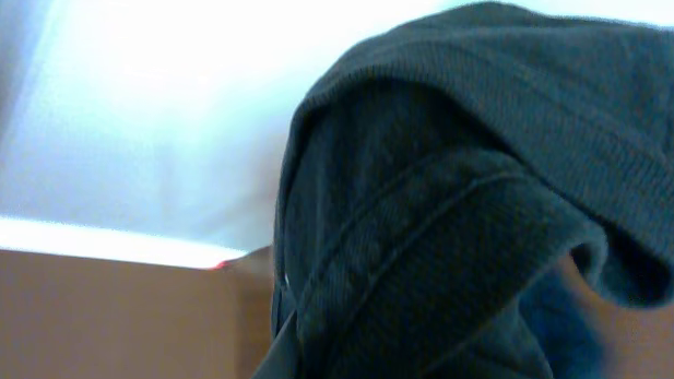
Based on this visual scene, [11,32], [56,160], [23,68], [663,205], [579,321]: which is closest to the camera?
[663,205]

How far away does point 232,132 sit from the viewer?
1.002ft

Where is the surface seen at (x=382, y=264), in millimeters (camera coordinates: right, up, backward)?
(9, -15, -71)

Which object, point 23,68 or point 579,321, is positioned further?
point 579,321

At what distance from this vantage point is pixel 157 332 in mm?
479

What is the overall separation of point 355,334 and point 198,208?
402 millimetres

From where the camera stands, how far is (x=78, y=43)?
8.40 inches

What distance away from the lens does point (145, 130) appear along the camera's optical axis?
0.29 m

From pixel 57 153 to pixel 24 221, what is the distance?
0.18m

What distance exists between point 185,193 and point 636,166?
397mm

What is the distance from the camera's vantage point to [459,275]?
67mm

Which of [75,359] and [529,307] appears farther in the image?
[75,359]

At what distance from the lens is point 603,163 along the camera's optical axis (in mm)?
87

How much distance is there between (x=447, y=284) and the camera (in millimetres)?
66

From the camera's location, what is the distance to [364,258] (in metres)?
0.07

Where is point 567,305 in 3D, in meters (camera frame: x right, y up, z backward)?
(0.175, -0.088, -0.264)

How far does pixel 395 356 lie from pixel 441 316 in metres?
0.01

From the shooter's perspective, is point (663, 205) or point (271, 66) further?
point (271, 66)

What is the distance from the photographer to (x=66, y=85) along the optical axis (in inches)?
9.60

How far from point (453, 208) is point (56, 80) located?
0.924ft

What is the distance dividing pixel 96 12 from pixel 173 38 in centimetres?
3.9

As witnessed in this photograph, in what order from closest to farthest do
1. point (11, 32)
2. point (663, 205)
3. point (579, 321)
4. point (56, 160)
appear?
1. point (663, 205)
2. point (11, 32)
3. point (579, 321)
4. point (56, 160)

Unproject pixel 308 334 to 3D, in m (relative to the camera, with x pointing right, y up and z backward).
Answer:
(-0.006, -0.029, -0.070)
